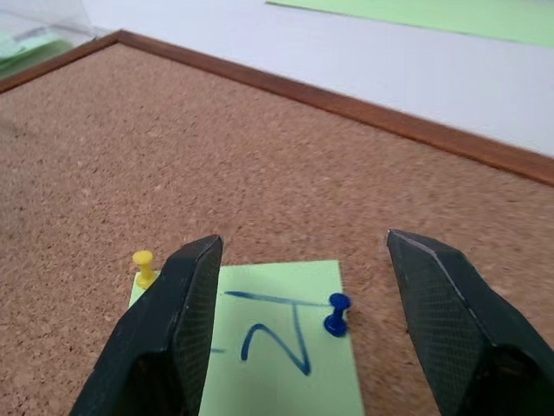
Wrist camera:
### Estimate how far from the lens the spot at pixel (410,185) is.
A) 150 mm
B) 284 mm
A)

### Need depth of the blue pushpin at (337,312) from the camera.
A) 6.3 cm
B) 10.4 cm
B)

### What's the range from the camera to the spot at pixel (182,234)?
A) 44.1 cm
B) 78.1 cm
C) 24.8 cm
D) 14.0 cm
D)

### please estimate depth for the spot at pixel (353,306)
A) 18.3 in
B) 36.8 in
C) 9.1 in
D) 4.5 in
D)

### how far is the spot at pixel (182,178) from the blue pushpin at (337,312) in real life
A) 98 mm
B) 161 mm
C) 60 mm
A)

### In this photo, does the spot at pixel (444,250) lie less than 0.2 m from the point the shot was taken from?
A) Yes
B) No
A)

